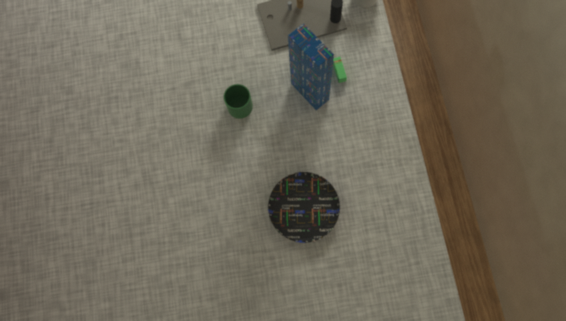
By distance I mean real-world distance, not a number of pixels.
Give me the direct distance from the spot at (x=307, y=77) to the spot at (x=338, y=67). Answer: 15.1 cm
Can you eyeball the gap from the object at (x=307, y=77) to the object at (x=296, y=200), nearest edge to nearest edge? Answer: 15.5 cm
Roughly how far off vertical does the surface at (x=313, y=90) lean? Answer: 0°
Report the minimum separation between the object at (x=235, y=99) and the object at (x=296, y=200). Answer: 17.7 cm
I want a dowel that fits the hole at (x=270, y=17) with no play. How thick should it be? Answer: 1.6 cm
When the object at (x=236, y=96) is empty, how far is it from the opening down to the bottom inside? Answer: 6.0 cm
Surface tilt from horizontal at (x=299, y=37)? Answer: 0°
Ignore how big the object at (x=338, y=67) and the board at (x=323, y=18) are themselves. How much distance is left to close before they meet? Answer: 7.4 cm
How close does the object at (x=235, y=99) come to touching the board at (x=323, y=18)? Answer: 13.3 cm
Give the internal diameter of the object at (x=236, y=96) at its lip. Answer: 5.6 cm
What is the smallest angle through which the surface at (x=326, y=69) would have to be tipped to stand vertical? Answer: 0°
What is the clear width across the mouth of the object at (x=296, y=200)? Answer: 15.6 cm
